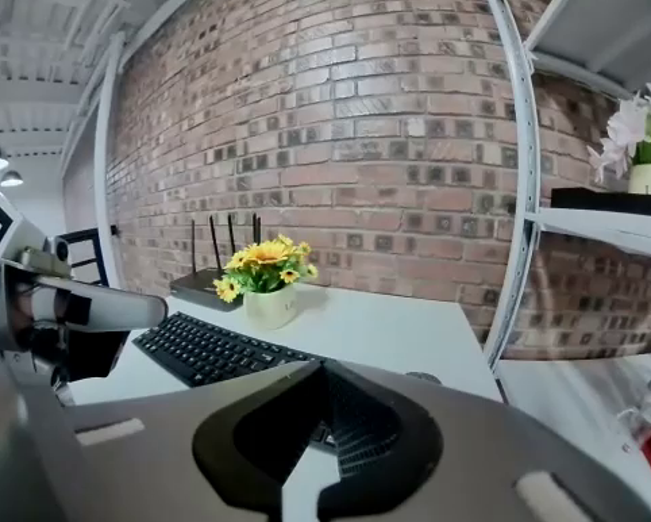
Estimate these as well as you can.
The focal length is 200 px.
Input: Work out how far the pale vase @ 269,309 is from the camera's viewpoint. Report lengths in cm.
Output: Approximately 38.7 centimeters
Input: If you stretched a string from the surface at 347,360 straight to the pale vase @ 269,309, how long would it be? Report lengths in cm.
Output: Approximately 17.8 centimeters
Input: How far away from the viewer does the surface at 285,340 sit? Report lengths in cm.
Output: Approximately 36.7 centimeters
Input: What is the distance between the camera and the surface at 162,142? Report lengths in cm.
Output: Approximately 76.2 centimeters
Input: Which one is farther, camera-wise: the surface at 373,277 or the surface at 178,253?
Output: The surface at 178,253
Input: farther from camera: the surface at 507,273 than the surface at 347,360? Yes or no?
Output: Yes
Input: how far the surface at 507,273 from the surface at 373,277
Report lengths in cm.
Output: Approximately 34.4 centimeters
